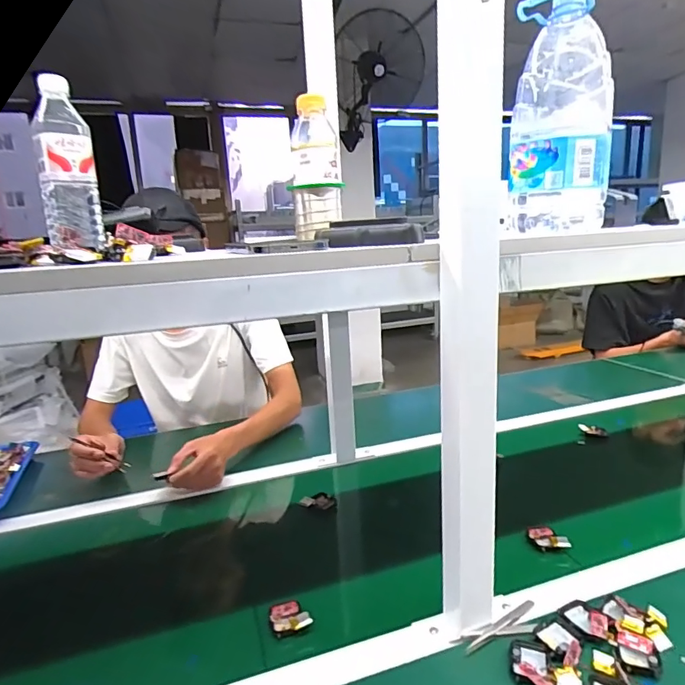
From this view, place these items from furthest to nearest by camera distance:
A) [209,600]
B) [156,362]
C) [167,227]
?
[209,600] → [156,362] → [167,227]

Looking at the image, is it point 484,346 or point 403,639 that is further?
point 403,639

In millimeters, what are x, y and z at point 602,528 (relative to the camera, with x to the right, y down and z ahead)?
(379, 271, 688)

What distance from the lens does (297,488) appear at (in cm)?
130.5

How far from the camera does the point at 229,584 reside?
1247 mm

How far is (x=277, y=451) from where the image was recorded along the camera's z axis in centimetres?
106.4

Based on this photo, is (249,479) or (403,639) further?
(249,479)

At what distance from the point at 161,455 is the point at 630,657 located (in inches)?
39.10

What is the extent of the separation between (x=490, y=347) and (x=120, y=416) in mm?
1003

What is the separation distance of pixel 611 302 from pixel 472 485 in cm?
144.6

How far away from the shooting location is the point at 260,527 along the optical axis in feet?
4.179

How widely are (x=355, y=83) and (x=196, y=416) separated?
1912mm

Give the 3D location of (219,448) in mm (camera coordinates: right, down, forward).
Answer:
(-223, 192, 853)

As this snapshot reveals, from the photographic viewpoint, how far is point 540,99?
0.499 meters

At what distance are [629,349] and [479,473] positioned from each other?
4.771 ft

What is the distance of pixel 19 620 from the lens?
0.928m

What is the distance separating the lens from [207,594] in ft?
3.975

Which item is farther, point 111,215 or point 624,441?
point 624,441

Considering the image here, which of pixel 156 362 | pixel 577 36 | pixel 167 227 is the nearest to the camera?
pixel 577 36

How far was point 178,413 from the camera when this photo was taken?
1156 mm

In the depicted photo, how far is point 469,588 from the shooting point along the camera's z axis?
492 millimetres

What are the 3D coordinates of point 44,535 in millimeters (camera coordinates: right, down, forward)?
(-497, 321, 786)

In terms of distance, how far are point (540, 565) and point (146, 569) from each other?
2.353 feet
